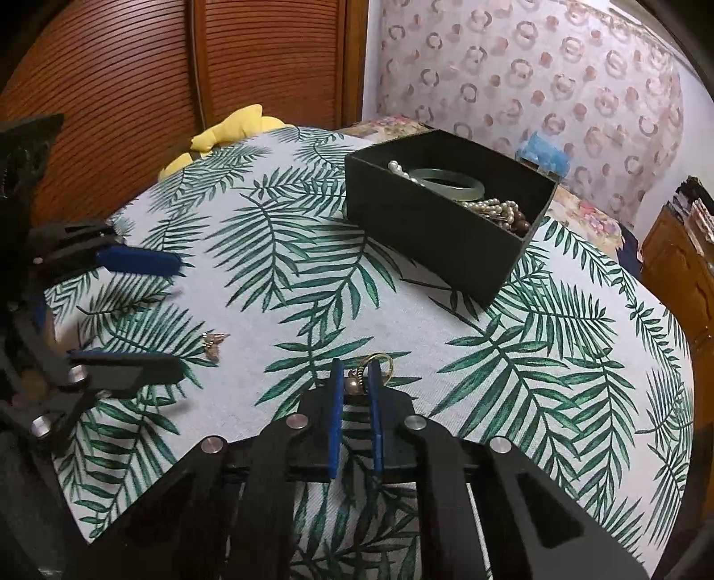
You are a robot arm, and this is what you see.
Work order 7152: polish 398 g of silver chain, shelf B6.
depth from camera for point (436, 107)
Tell me briefly.
Looks like 162.5 centimetres.
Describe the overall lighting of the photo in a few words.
Fairly bright, even indoor lighting.
How long would a straight line from the pearl at (352, 385) to point (164, 228) be? Tell me briefly.
Around 23.6 centimetres, point to point.
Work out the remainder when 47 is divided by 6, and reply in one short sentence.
The remainder is 5.
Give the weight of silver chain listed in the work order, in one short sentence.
The work order lists 398 g of silver chain.
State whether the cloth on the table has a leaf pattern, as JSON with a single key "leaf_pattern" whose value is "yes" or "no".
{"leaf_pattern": "yes"}
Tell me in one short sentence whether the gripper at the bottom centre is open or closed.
The gripper is nearly closed, with a small piece of jewellery between its tips.
So is the pearl at (352, 385) further from the camera than 28 centimetres, would you say? Return a boolean.
false
What depth does the camera see point (527, 130) at? Tell me briefly.
I'd say 133.8 centimetres.
